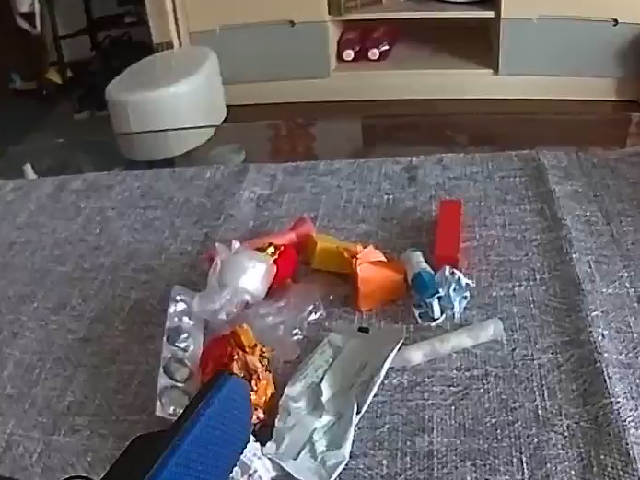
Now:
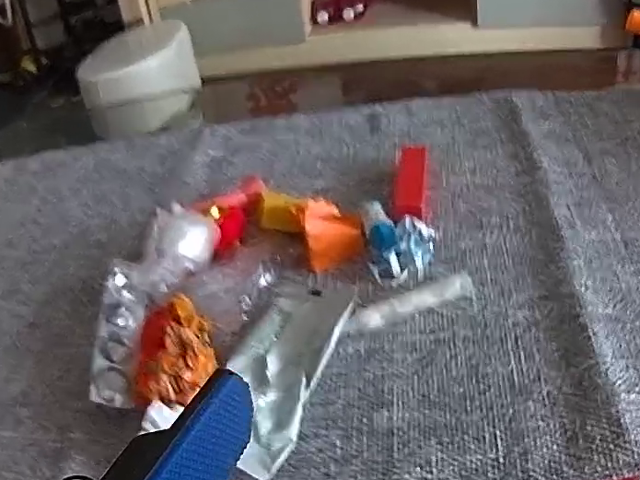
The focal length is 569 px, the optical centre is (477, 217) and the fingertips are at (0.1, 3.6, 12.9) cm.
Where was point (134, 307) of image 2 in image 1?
[194, 332]
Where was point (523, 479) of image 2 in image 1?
out of view
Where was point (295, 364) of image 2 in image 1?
[346, 392]
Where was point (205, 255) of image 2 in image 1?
[262, 289]
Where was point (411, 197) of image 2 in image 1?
[449, 248]
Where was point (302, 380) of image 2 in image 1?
[353, 407]
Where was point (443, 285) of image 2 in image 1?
[477, 328]
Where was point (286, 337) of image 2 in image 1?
[337, 368]
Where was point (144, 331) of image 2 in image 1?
[203, 354]
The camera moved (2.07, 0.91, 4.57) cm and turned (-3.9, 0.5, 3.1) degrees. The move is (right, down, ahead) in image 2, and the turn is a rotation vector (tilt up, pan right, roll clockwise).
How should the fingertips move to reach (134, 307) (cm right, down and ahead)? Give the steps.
Same point in image 1: (194, 332)
Lens distortion: too large to triangulate
Depth by eye ~ 29.6 cm
Right of the camera ~ -20.8 cm
Down from the camera ~ 5.4 cm
From the fingertips = (right, down, depth) - fingertips = (-20.8, 5.4, 29.6) - (0.1, 3.6, 12.9) = (-20.9, 1.8, 16.7) cm
Between the fingers? no
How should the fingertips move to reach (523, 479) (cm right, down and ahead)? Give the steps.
Same point in image 1: out of view, so can't triangulate
Depth by eye ~ 24.5 cm
Right of the camera ~ 2.1 cm
Down from the camera ~ 12.3 cm
From the fingertips = (right, down, depth) - fingertips = (2.1, 12.3, 24.5) - (0.1, 3.6, 12.9) = (2.0, 8.7, 11.6) cm
Between the fingers? no
